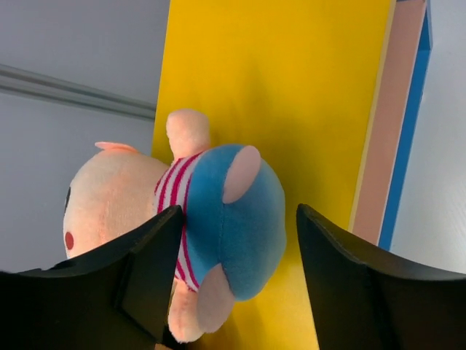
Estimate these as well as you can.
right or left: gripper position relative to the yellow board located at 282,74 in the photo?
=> left
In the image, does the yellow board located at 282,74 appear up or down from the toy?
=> up
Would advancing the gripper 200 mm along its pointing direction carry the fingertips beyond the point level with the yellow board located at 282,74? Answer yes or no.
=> Yes
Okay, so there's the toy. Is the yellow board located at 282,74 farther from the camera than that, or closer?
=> farther
